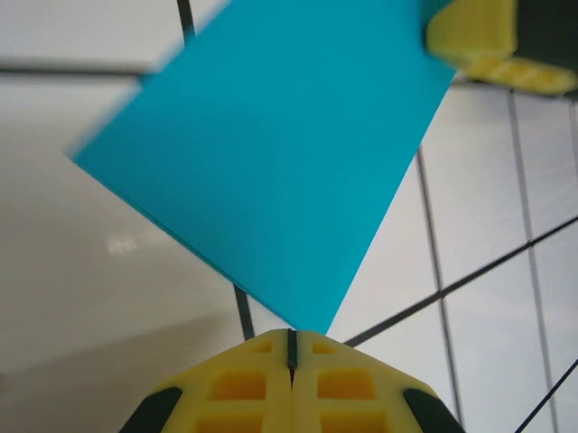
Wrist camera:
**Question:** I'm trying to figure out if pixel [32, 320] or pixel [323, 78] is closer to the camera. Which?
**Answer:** Pixel [32, 320]

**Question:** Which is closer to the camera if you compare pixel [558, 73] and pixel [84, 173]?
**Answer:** Pixel [84, 173]

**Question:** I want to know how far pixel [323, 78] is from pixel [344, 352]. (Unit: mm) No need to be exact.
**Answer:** 98 mm

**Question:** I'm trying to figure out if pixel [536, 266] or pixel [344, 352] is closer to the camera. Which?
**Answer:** Pixel [344, 352]

